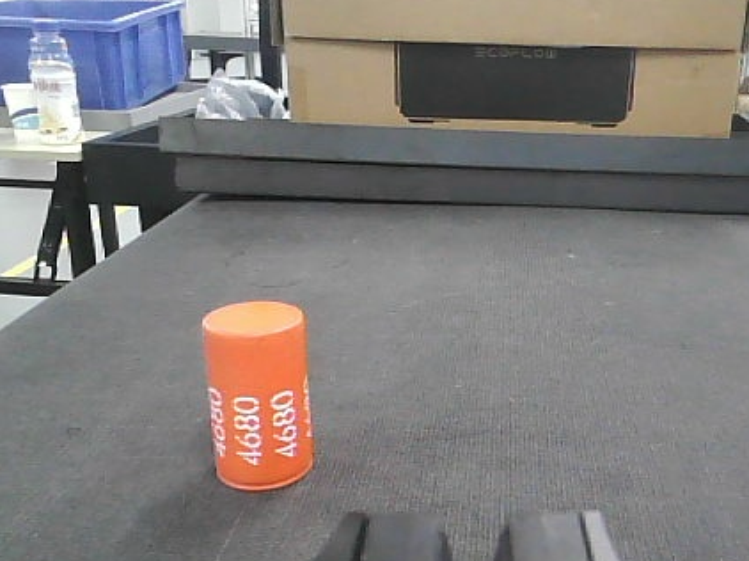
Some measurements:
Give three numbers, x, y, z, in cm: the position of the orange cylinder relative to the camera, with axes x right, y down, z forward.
(-9.2, 3.5, 39.6)
